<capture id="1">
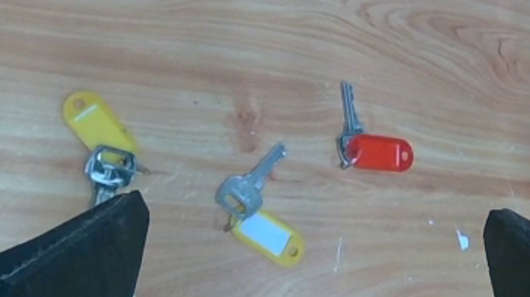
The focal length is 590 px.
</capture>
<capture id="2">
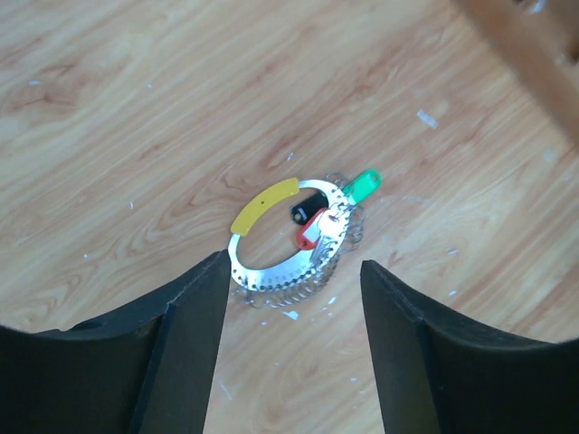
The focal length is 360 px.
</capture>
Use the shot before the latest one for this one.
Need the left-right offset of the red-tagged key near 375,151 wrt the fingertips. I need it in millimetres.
Right 36 millimeters.

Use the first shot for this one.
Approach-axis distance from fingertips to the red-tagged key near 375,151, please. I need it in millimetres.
157 millimeters.

